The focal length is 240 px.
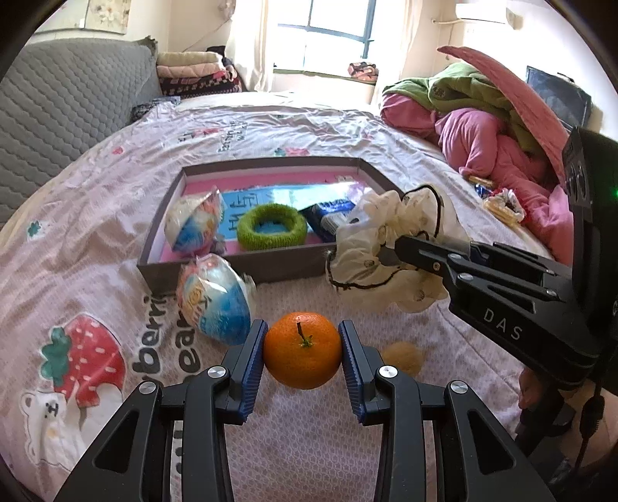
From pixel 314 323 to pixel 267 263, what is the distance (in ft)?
0.327

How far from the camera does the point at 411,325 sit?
18.3cm

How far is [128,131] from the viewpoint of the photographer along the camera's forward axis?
0.535 meters

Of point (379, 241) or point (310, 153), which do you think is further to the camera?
point (310, 153)

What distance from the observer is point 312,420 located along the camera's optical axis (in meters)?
0.129

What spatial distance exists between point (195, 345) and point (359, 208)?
0.157 meters

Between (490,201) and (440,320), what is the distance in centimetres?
39.2

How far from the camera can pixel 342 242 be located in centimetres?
16.5

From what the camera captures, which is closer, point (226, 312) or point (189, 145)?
point (226, 312)

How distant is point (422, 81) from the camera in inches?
28.70

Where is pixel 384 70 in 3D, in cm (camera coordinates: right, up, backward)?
(96.0, 237.6, -207.1)

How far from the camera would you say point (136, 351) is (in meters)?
0.130

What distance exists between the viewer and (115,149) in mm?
429

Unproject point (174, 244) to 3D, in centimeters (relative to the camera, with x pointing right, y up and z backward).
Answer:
(-11.4, 1.8, -18.6)

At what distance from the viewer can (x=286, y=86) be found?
7.228 feet

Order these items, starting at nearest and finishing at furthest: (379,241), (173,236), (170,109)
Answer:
(379,241)
(173,236)
(170,109)

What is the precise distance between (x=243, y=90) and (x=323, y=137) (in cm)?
208.7

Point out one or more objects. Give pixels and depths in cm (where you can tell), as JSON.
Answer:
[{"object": "wrapped ball", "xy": [195, 228], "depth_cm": 19.4}, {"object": "small tan ball", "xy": [402, 357], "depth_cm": 14.3}, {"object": "grey headboard", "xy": [58, 108]}, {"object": "scrunchie", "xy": [386, 246], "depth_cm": 16.4}, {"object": "green ring", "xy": [272, 225]}, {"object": "blue packet", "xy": [328, 216], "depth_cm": 23.1}]
